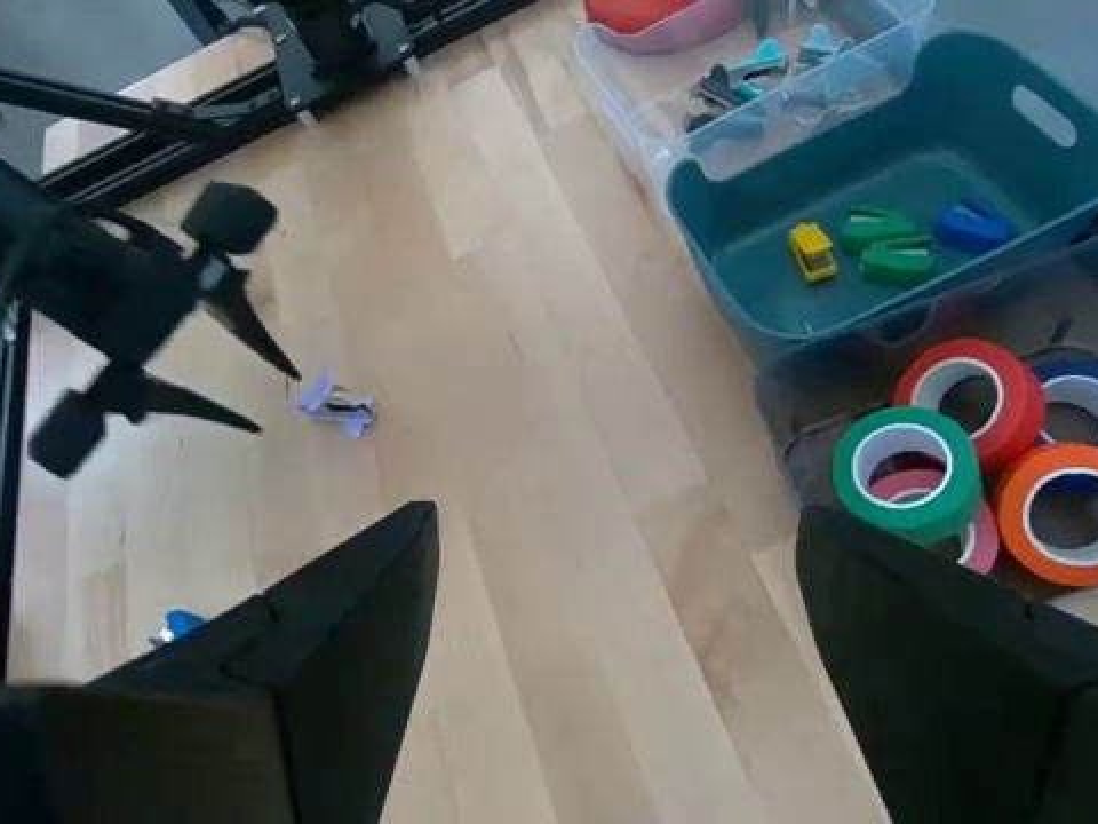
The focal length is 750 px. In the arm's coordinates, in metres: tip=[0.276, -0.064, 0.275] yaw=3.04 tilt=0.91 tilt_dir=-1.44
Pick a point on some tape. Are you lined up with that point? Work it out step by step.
Tape: at (1089, 564)
Spot straight below the gripper: (752, 737)
Error right in the picture ≈ 0.151 m
Error up in the picture ≈ 0.060 m
Picture right, in the arm's axes = (cos(yaw), sin(yaw)) = (cos(3.04), sin(3.04)) = (-0.995, 0.101)
Picture up, in the arm's axes = (-sin(yaw), cos(yaw)) = (-0.101, -0.995)
Move = error right * picture right + error up * picture up = 0.151 * (-0.995, 0.101) + 0.060 * (-0.101, -0.995) = (-0.156, -0.044) m
New position = tip + move = (0.276, -0.064) + (-0.156, -0.044) = (0.120, -0.108) m
Length of the move = sqrt((-0.156)^2 + (-0.044)^2) = 0.162 m
Lined up (within 0.02 m)? 0.162 >= 0.02, so no
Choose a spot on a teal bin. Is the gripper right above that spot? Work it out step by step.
Teal bin: at (987, 136)
Spot straight below the gripper: (752, 737)
Error right in the picture ≈ 0.178 m
Error up in the picture ≈ 0.319 m
Picture right, in the arm's axes = (cos(yaw), sin(yaw)) = (cos(3.04), sin(3.04)) = (-0.995, 0.101)
Picture up, in the arm's axes = (-sin(yaw), cos(yaw)) = (-0.101, -0.995)
Move = error right * picture right + error up * picture up = 0.178 * (-0.995, 0.101) + 0.319 * (-0.101, -0.995) = (-0.209, -0.299) m
New position = tip + move = (0.276, -0.064) + (-0.209, -0.299) = (0.067, -0.363) m
Length of the move = sqrt((-0.209)^2 + (-0.299)^2) = 0.365 m
Lined up (within 0.02 m)? 0.365 >= 0.02, so no
